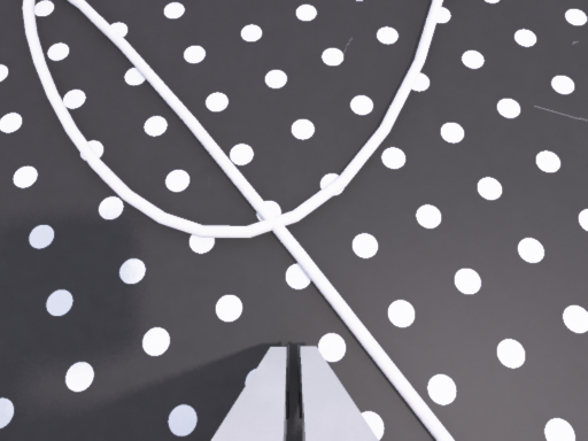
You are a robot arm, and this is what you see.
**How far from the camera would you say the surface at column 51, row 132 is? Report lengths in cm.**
14.7

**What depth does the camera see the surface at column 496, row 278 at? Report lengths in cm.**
12.8

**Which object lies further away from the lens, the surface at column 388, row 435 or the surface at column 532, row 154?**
surface at column 532, row 154

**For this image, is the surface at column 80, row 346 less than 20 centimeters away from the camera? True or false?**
true

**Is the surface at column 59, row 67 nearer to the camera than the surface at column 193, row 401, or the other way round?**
surface at column 193, row 401

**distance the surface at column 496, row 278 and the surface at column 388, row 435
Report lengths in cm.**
5.7

